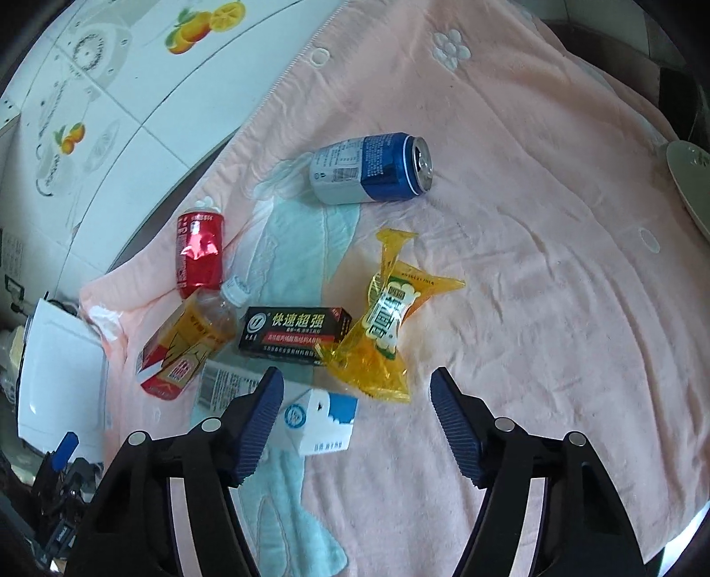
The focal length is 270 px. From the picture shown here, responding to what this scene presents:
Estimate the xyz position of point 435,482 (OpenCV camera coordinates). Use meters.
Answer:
(0.053, 0.117, 0.144)

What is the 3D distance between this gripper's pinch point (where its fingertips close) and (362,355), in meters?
0.025

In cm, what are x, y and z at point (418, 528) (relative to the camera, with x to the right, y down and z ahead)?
(4.3, 15.1, 13.2)

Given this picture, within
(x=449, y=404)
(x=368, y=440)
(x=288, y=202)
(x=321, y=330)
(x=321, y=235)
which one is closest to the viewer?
(x=449, y=404)

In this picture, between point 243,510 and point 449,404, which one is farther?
point 243,510

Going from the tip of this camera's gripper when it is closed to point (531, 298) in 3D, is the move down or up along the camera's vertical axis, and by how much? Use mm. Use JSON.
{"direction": "up", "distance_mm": 39}

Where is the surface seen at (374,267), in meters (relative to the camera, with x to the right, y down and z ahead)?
(0.017, -0.030, 0.235)

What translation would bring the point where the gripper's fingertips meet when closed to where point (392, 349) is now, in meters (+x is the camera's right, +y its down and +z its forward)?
(0.020, -0.011, 0.018)

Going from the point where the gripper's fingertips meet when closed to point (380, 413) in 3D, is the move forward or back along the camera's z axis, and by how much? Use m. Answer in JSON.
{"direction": "forward", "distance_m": 0.053}

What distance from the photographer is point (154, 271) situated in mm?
364

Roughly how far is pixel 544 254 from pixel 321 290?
0.196 m

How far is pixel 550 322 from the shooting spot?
0.497 ft

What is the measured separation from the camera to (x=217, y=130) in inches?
10.61

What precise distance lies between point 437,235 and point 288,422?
18.2cm

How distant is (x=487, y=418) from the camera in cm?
7.6

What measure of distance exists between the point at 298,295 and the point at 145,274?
319 millimetres

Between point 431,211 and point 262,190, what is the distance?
19.6 cm

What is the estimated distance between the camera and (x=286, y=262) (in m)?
0.291

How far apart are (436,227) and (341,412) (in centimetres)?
16.8

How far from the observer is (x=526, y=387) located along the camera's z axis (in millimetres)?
144

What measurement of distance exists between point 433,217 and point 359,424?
0.599 feet

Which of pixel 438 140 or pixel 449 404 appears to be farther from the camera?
pixel 438 140

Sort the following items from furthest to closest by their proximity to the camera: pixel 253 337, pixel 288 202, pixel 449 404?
pixel 288 202 → pixel 253 337 → pixel 449 404

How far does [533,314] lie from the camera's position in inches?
6.27

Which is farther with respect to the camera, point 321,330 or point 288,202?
point 288,202

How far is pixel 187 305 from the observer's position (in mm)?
241

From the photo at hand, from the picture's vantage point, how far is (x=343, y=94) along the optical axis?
0.699 ft
